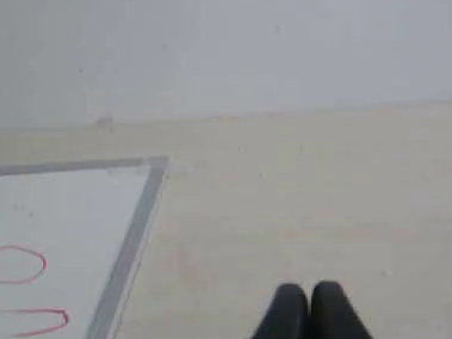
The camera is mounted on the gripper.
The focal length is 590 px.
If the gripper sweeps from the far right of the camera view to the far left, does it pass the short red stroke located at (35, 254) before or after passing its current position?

after

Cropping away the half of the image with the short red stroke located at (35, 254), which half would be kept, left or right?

right

